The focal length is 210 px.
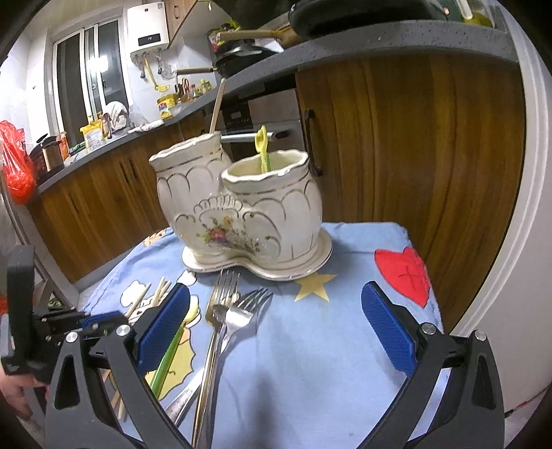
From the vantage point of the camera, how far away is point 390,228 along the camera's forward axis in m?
0.260

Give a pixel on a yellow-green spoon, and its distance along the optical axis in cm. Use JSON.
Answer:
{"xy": [262, 148], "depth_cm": 21.3}

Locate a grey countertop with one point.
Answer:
[379,41]

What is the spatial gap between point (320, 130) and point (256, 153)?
28.1 centimetres

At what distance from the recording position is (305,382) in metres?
0.125

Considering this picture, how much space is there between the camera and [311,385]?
4.83 inches

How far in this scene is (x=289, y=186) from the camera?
16.7 centimetres

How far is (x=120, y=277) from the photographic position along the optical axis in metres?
0.266

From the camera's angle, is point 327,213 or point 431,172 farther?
point 327,213

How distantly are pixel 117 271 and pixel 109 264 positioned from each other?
1239 mm

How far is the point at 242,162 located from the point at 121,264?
0.281 metres

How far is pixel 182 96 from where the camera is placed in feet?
4.435

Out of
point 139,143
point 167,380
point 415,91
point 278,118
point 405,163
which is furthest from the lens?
point 139,143

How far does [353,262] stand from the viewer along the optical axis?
0.723 ft

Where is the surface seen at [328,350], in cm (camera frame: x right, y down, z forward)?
(4.4, 9.9, 14.5)

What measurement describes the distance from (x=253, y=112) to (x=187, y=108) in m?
0.539

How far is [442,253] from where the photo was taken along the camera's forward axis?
29.2cm

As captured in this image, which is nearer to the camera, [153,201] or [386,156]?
[386,156]

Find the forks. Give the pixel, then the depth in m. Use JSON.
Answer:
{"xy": [227, 311], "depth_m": 0.193}

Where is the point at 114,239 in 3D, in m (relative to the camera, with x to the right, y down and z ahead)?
(-1.055, 0.083, 1.117)
